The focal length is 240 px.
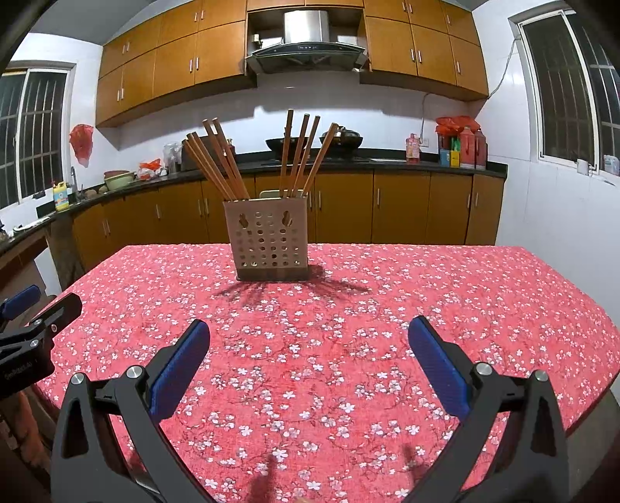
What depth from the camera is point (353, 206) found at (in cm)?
152.6

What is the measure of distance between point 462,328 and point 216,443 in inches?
12.59

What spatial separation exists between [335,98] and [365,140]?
45.4 centimetres

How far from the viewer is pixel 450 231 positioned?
157.9 centimetres

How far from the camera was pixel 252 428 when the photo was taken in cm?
16.6

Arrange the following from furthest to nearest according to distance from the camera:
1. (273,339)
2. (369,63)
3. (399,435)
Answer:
(369,63)
(273,339)
(399,435)

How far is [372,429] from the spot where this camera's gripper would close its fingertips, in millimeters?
137

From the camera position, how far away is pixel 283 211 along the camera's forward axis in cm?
36.0

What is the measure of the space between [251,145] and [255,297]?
1.861 meters

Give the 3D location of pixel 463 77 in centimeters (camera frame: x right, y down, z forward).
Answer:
(127.3, -143.9, 126.4)

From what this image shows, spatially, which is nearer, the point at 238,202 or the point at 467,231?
the point at 238,202

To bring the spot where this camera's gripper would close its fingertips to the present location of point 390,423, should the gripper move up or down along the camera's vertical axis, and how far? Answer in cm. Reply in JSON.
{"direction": "down", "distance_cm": 11.9}

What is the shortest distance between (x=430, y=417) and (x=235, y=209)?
0.373 meters

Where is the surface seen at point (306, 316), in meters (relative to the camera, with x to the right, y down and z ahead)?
(-0.004, 0.089, 0.319)

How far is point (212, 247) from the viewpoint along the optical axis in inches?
21.71

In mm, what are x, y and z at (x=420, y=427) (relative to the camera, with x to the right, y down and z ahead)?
(101, 160, 156)

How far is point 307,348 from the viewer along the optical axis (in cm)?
26.5

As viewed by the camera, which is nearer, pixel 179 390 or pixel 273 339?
pixel 179 390

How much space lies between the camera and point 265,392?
20.6cm

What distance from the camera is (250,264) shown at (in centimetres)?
40.2

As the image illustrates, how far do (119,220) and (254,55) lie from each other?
1.601 metres

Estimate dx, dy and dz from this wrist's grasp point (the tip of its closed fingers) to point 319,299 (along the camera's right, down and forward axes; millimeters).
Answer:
(14, 36, 228)

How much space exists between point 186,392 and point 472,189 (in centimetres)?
193.6

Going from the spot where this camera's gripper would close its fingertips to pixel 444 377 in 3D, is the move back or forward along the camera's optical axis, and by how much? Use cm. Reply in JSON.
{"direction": "back", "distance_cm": 5.8}

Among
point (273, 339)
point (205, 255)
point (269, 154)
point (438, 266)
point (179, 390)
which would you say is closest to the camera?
point (179, 390)

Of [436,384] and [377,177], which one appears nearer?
[436,384]

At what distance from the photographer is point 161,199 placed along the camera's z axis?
58.83 inches
